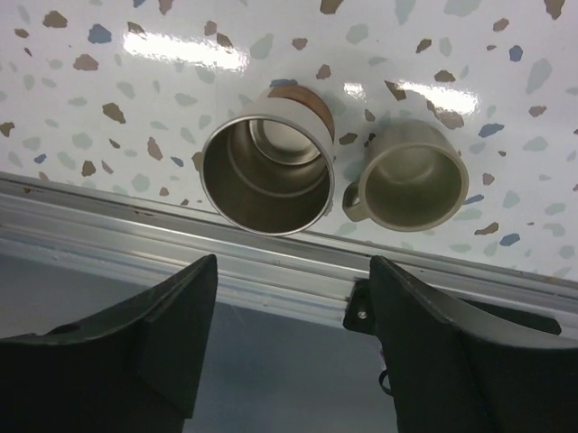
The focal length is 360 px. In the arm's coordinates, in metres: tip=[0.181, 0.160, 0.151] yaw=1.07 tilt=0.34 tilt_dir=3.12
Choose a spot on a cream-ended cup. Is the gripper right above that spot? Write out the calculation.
Cream-ended cup: pixel (412, 185)
Going straight down, the gripper lands at: (325, 141)
Gap right in the image ≈ 0.068 m
Gap up in the image ≈ -0.026 m
Image right, in the arm's axes = (cos(yaw), sin(yaw)) = (cos(1.07), sin(1.07)) = (0.480, 0.877)
Image up, in the arm's axes = (-sin(yaw), cos(yaw)) = (-0.877, 0.480)
Move = gap right × image right + gap up × image up = 0.068 × (0.480, 0.877) + (-0.026) × (-0.877, 0.480) = (0.055, 0.047) m
New position = tip + move = (0.181, 0.160) + (0.055, 0.047) = (0.236, 0.207) m
Distance to move = √(0.055² + 0.047²) = 0.072 m
Lined up (within 0.02 m)? 0.072 ≥ 0.02, so no
